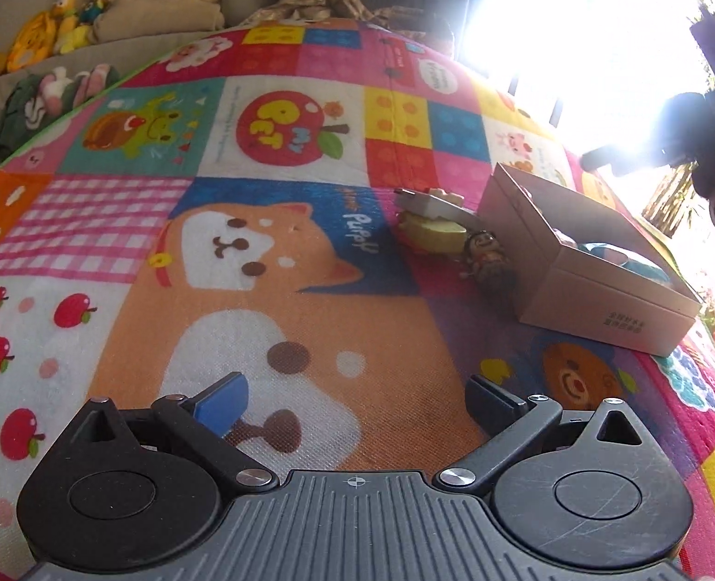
[request] At what distance from the camera does the point at 100,240 appear in inches?
[reply] Around 9.0 inches.
[request] Can you measure the point at 360,316 to the point at 387,137 in inches?
[reply] Around 12.5 inches.
[request] From where this photo was taken, how far away is the point at 297,453 in inches?
[reply] Around 5.5 inches.
[request] From this vantage point, how far off is the point at 608,63 in inches?
[reply] Around 63.3 inches.
[request] How far are the point at 523,39 and the point at 297,453 from each other in inches?
[reply] Around 141.9 inches.
